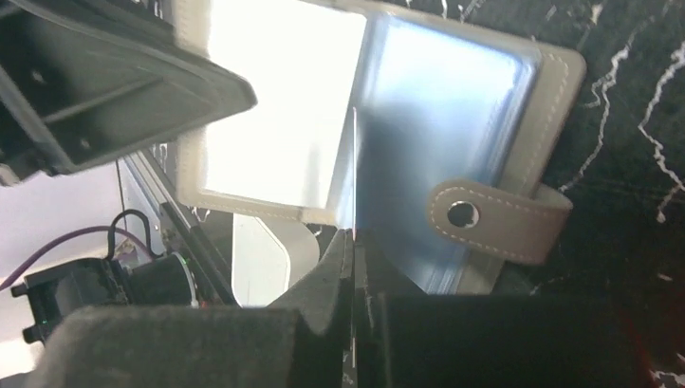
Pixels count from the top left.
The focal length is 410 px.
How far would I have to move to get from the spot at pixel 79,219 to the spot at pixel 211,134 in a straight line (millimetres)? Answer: approx 651 millimetres
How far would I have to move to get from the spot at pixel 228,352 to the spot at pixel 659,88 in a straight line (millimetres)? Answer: approx 121 millimetres
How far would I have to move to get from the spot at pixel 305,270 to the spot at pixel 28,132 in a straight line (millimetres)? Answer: approx 152 millimetres
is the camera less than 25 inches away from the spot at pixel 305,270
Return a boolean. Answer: True
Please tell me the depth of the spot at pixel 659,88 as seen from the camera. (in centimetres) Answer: Roughly 10.1 centimetres.
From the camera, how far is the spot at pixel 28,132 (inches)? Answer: It's about 6.6 inches away.
